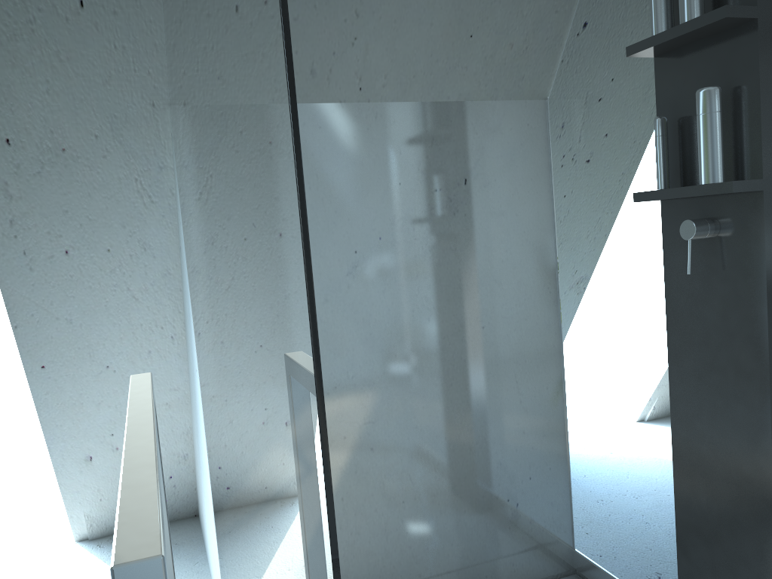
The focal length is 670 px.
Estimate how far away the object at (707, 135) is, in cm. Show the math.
Endpoints: (707, 86), (711, 183)
Actual span ~ 17.8 cm
Span in the image = sqrt((711 - 707)**2 + (183 - 86)**2) = 97 px
Distance from the camera = focal length * actual span / span in the image = 670 * 17.8 / 97 = 122.9 cm
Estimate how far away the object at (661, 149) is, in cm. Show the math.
Endpoints: (661, 116), (662, 189)
Actual span ~ 14.7 cm
Span in the image = sqrt((662 - 661)**2 + (189 - 116)**2) = 73 px
Distance from the camera = focal length * actual span / span in the image = 670 * 14.7 / 73 = 134.9 cm
